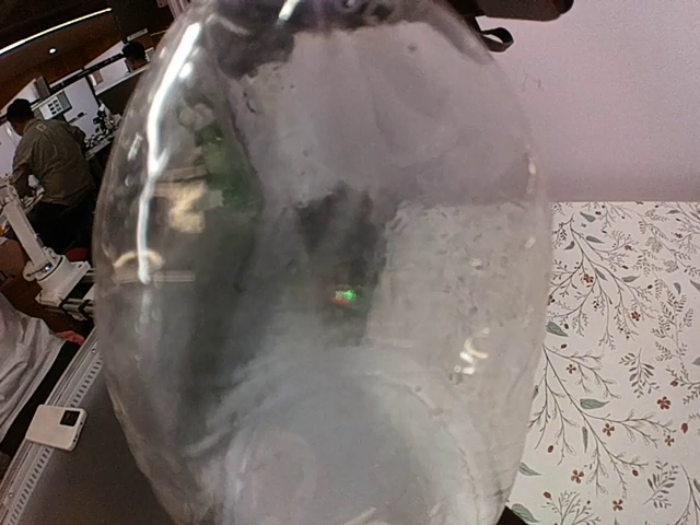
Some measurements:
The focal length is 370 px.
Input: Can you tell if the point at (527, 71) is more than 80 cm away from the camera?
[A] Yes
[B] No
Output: B
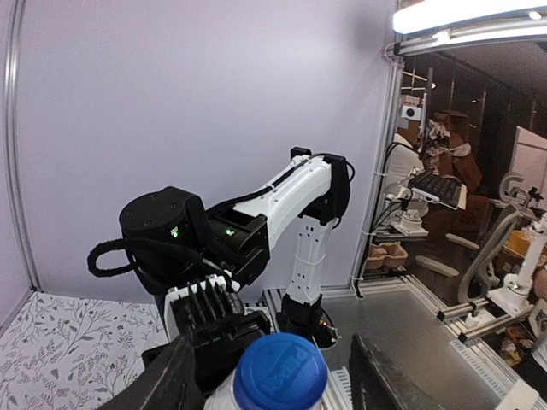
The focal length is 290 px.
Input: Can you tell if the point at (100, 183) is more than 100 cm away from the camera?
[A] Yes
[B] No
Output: B
